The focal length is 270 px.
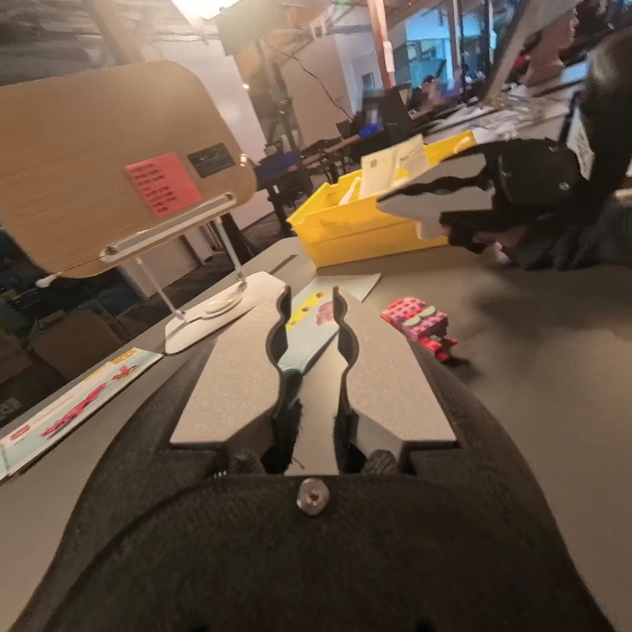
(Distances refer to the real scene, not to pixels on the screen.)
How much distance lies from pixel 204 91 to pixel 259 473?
58.2 cm

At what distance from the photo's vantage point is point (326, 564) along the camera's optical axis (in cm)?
4.2

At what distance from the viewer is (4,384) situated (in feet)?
6.780

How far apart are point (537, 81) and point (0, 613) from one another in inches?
93.50

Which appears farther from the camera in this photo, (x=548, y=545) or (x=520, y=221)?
(x=520, y=221)

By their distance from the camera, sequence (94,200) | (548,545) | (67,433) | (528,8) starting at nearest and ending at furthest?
(548,545), (67,433), (94,200), (528,8)

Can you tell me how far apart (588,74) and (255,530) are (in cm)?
28.8

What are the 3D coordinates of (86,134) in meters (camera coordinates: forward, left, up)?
(0.361, 0.313, 0.247)

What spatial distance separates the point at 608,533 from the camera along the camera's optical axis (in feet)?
0.385

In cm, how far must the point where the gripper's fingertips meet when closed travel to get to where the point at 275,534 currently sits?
11.9

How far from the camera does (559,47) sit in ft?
4.355

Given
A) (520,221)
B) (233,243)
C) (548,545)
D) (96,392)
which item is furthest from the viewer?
(233,243)

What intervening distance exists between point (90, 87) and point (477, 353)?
0.580 metres

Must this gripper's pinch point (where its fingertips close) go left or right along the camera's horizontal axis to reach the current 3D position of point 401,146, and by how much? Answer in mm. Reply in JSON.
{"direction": "right", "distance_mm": 137}

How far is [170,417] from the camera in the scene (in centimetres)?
6.8

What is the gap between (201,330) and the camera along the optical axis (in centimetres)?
44.0

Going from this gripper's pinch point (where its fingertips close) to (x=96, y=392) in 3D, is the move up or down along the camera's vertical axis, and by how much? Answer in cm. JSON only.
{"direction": "down", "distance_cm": 12.8}

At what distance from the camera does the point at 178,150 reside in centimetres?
41.7

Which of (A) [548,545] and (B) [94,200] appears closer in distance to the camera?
(A) [548,545]

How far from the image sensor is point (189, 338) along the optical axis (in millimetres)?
432

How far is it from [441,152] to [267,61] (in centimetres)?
59.1

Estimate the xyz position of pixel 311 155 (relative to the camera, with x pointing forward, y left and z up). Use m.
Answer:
(2.555, 0.043, 1.549)

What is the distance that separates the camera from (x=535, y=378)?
0.184 m

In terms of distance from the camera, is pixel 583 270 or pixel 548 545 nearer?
pixel 548 545

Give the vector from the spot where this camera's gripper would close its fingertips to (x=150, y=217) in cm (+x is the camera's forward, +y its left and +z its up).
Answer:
(24.3, 24.7, 13.2)

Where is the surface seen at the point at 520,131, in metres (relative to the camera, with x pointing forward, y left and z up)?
(0.766, -0.590, 0.534)
